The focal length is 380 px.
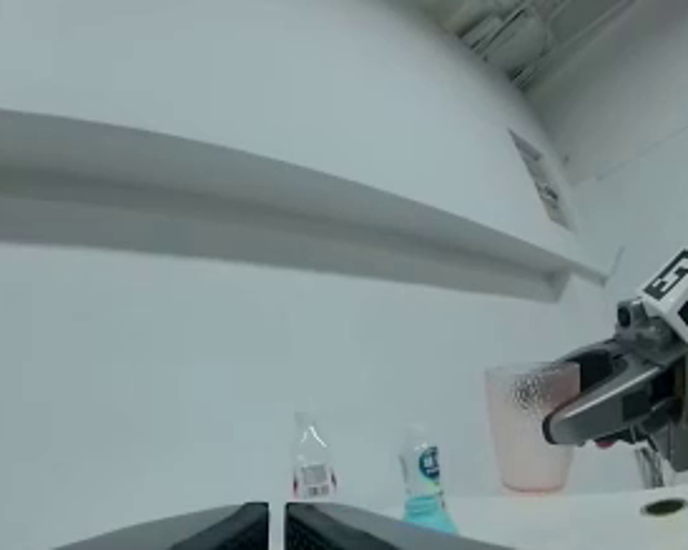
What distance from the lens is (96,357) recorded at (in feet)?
1.671

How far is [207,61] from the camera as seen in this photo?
74.2cm

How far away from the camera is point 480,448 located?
1.050 meters

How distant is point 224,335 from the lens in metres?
0.676

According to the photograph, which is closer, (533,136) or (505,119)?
(505,119)

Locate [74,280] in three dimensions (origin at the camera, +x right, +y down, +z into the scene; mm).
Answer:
(-448, -1, 532)

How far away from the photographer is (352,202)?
0.939 m

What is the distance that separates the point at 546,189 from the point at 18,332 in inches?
92.14

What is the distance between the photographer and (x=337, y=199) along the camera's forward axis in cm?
91.6

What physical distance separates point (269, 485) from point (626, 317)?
0.597m

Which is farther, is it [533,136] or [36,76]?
[533,136]

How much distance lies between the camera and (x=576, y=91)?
2.569 m

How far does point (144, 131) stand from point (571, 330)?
2025 millimetres

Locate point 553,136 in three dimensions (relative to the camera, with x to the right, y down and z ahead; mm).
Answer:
(1575, -1038, 2684)

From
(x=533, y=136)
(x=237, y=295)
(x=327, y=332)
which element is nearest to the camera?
(x=237, y=295)

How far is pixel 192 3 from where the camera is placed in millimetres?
802

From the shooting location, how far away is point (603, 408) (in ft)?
0.765

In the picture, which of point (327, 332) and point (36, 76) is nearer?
point (36, 76)

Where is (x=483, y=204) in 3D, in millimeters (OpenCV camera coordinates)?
(486, -247, 1315)

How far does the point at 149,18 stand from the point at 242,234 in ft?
1.761

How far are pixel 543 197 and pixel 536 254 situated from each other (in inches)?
19.92

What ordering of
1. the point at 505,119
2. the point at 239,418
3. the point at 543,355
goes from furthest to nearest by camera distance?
the point at 505,119 → the point at 543,355 → the point at 239,418

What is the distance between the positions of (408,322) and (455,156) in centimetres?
66.0
